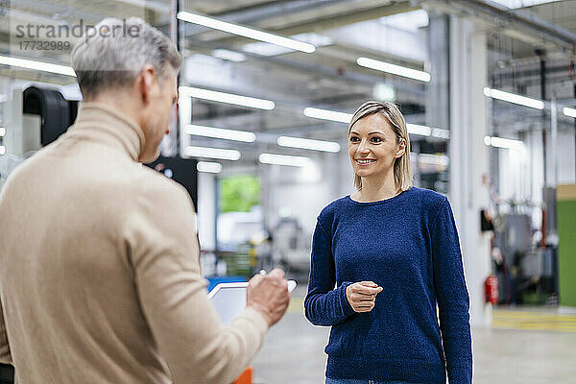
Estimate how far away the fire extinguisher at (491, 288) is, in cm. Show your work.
Edge pixels: (491, 274), (491, 305)
Actual size ≈ 35.9 cm
Size in pixels = 305 − 274 = 31 px
Focal length ≈ 710 px
Depth = focal length × actual size / size in pixels = 710 × 35.9 / 31 = 822.2 cm
